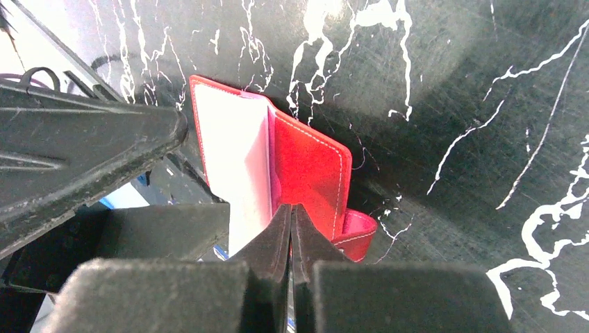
Prompt: Depth of the spot at pixel x=319, y=105 from the viewer? Measure in cm. Roughly is fine.
Response: 17 cm

Prompt: Depth of the spot at pixel x=21, y=175 from the viewer? Measure in cm. Roughly is fine.
Response: 8 cm

Prompt: The spot at pixel x=68, y=229 and the spot at pixel x=383, y=312: which of them is farther from the lens?
Response: the spot at pixel x=68, y=229

Prompt: What's farther from the viewpoint: the spot at pixel x=324, y=108 or the spot at pixel x=229, y=102?
Response: the spot at pixel x=229, y=102

